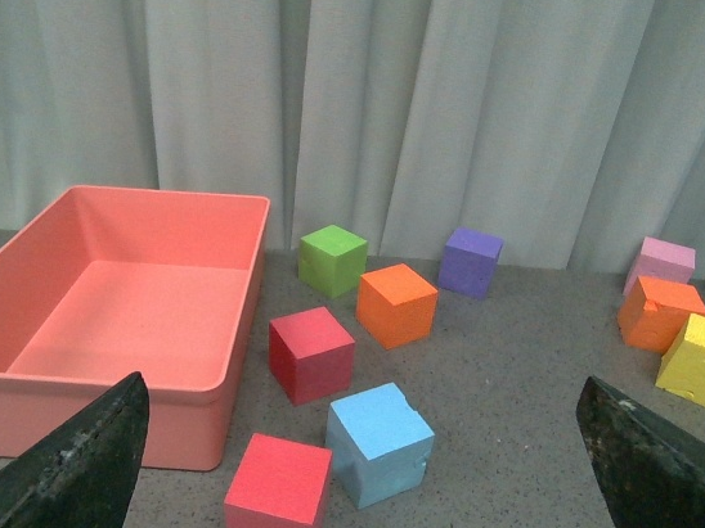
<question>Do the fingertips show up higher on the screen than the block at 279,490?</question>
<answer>Yes.</answer>
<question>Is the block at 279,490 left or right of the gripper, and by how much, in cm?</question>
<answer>3.1 cm to the left or so.</answer>
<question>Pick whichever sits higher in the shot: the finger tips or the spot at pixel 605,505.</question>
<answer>In the shot, the finger tips appear higher than the spot at pixel 605,505.</answer>
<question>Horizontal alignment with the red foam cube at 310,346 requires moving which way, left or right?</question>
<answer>Should be left.</answer>
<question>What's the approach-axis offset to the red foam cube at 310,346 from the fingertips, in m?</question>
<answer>Roughly 0.292 m ahead of the tips.</answer>
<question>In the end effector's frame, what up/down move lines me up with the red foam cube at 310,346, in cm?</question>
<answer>Shift 19.5 cm down.</answer>
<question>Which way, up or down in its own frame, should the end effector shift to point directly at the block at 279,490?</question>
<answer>Go down.</answer>
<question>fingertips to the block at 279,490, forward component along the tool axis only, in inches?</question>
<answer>About 5.7 in along the axis.</answer>
